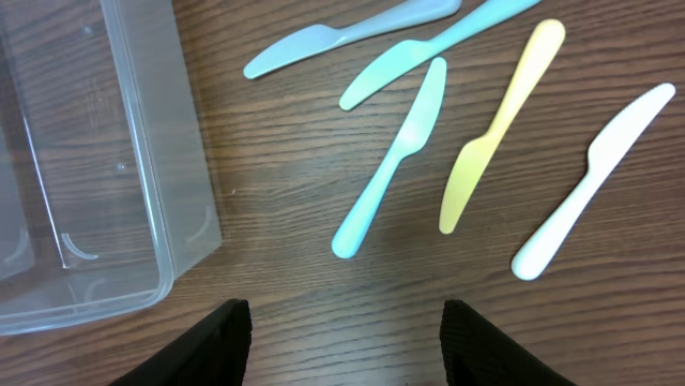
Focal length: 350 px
### Estimate the sideways and vertical offset of the yellow knife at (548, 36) from the gripper's line of sight. (Unit: inches) Number only. Positive means left and down.
-5.9, -2.7

### What's the range from the camera to the yellow knife, in inches? Number only.
9.8

